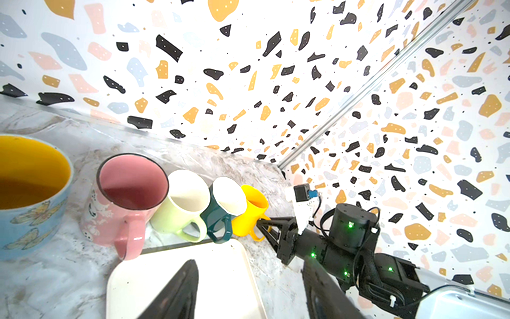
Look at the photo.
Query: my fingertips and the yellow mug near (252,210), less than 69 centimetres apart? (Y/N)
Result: Y.
